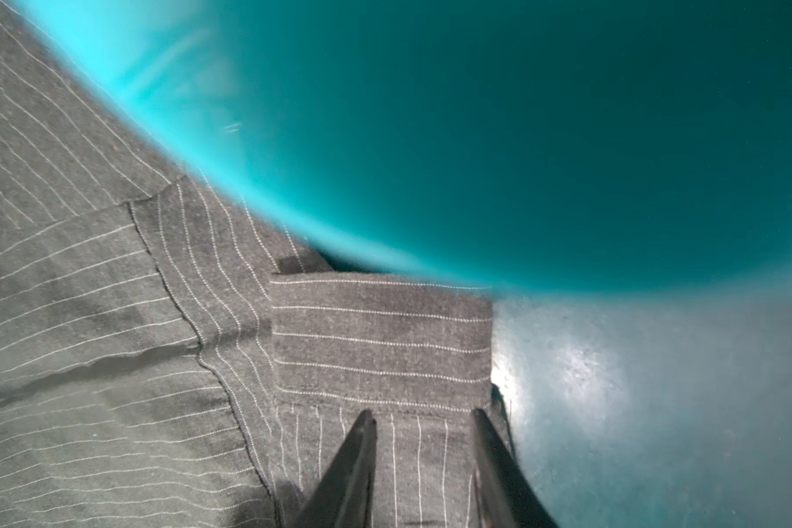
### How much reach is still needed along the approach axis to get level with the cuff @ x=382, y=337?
approximately 3.7cm

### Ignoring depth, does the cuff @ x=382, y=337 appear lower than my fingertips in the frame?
no

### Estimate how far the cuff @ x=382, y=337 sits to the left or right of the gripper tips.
1.1cm to the left

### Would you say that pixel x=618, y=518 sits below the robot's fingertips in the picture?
yes

